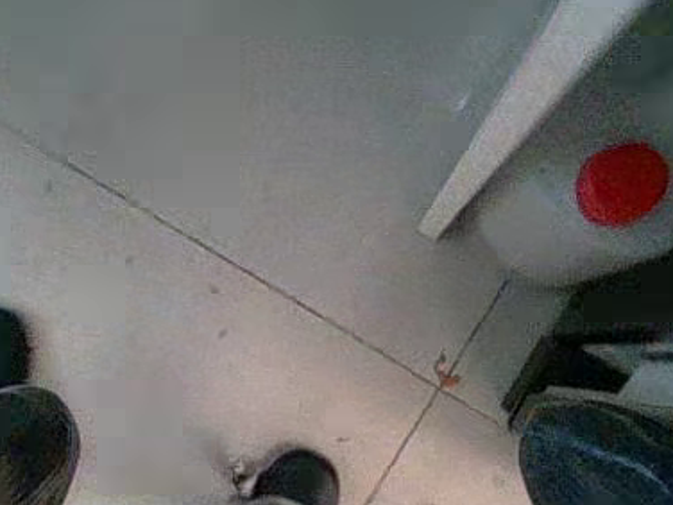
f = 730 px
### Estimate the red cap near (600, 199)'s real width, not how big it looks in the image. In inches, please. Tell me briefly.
The red cap near (600, 199) measures 2.2 inches across.

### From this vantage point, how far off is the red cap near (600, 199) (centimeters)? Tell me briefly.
The red cap near (600, 199) lies at roughly 44.3 centimeters from the camera.

